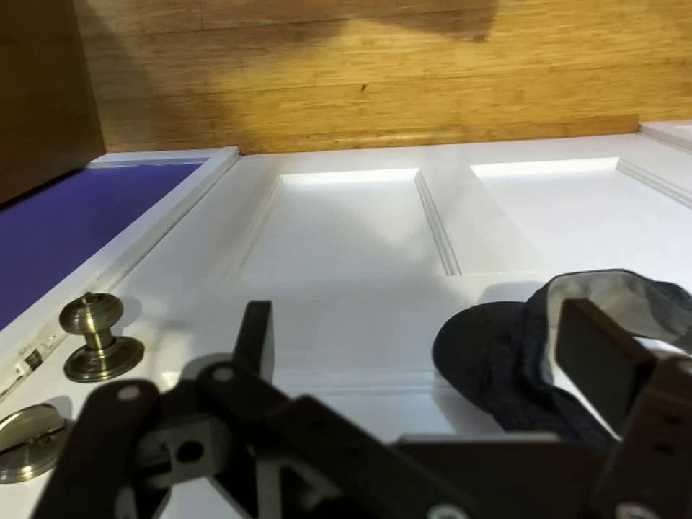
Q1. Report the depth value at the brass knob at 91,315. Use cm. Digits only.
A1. 45

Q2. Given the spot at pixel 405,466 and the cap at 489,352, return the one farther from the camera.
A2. cap at 489,352

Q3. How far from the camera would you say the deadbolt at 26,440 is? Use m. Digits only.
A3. 0.36

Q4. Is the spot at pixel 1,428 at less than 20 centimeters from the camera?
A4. No

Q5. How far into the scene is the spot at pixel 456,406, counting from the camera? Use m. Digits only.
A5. 0.42

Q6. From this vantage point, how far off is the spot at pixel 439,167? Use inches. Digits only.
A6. 44

